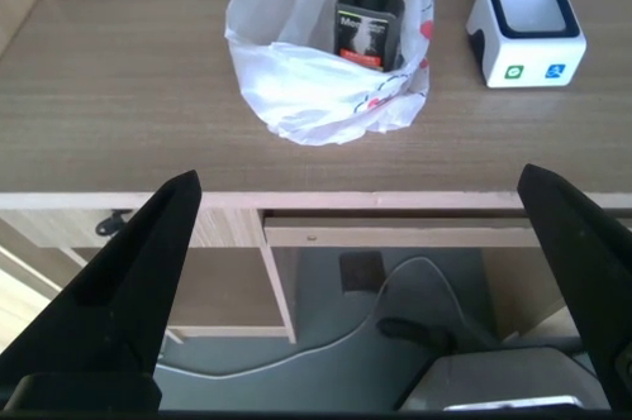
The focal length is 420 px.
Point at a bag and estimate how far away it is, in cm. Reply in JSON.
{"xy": [323, 99], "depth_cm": 39.0}
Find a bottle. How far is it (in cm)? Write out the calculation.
Pixel: (367, 6)
Endpoints: (335, 13), (402, 19)
Span in pixels = √((402 − 335)² + (19 − 13)²) = 67 px
Real span ≈ 6.4 cm
Distance from the camera = focal length × real span / span in pixels = 420 × 6.4 / 67 = 40.1 cm
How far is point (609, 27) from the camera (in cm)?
54.7
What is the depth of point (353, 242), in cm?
52.7
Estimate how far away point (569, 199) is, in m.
0.10
